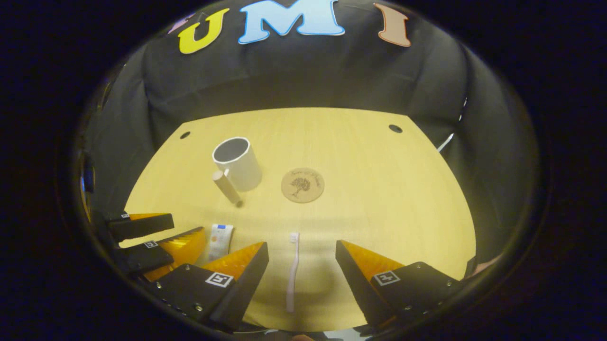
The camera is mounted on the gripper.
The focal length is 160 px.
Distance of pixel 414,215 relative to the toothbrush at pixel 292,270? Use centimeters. 27.8 centimeters
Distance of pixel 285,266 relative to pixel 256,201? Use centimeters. 16.2 centimeters
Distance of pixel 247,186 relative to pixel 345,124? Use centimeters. 40.5 centimeters
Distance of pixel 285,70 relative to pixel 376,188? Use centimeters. 53.2 centimeters
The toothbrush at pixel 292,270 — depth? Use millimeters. 205 millimeters
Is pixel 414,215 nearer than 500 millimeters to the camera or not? yes
